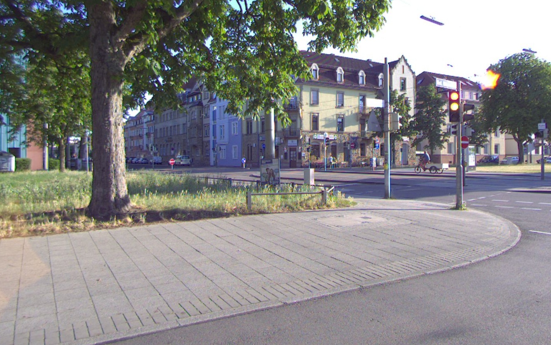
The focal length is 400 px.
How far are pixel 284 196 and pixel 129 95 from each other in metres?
5.66

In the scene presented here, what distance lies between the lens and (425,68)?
7694 centimetres

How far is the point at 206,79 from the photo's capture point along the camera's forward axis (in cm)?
1263

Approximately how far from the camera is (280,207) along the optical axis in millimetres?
9290

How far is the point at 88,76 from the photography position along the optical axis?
7.65 metres

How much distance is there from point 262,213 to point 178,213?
1.70 meters

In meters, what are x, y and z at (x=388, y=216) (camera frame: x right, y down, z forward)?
(2.38, 0.89, 8.38)

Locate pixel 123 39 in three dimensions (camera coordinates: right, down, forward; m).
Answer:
(-2.99, -2.52, 7.89)

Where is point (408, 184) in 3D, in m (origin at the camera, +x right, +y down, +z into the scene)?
(6.21, 0.51, 18.55)

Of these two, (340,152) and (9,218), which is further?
(340,152)

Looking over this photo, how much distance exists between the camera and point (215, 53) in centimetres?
1219

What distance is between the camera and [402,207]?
32.6 feet

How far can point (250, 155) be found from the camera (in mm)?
63170

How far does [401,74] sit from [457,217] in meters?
60.6

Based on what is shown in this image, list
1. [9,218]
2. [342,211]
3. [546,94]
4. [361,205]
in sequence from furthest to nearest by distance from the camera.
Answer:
[546,94]
[361,205]
[342,211]
[9,218]

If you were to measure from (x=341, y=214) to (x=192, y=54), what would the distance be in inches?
264

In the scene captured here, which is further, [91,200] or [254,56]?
[254,56]

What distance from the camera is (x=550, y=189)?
14699 mm

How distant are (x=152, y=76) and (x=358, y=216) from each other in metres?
5.53

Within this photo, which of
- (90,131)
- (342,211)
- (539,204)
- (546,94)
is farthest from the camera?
(546,94)

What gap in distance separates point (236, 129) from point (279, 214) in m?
59.6

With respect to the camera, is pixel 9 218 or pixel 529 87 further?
pixel 529 87

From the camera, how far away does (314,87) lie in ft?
185
